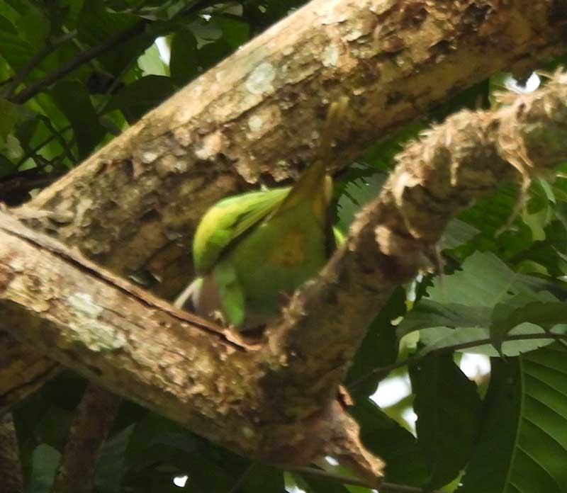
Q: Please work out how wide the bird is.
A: The bird is roughly 88 millimeters across.
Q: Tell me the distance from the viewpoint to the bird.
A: From where the picture was taken, the bird is about 990 millimeters away.
